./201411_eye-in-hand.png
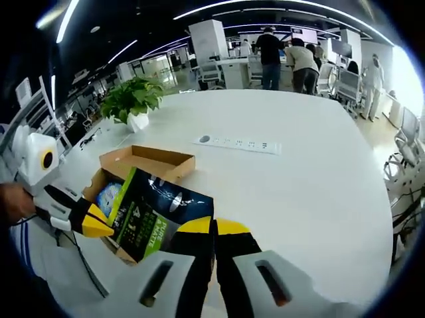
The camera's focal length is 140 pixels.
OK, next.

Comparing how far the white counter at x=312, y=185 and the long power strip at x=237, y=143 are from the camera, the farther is the long power strip.
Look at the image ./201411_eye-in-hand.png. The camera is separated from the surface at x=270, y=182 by 32 cm.
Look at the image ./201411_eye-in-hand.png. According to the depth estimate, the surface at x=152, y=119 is 79 cm from the camera.
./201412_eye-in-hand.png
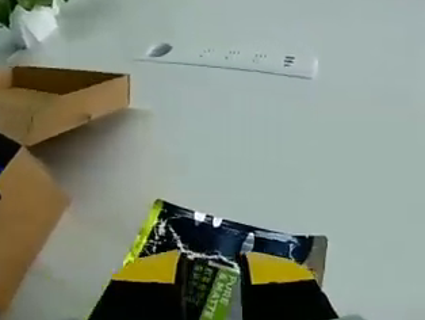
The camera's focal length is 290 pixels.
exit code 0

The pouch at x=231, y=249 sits 22 cm from the camera.
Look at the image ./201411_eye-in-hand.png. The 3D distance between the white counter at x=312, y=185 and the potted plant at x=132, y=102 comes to 78 cm.
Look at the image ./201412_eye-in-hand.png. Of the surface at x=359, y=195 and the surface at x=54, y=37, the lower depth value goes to the surface at x=359, y=195.
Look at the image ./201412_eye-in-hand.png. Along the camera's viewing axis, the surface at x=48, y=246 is 25 cm out.
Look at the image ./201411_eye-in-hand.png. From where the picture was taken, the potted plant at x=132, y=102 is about 57 cm away.
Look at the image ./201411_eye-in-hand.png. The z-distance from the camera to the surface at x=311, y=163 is 33 cm.
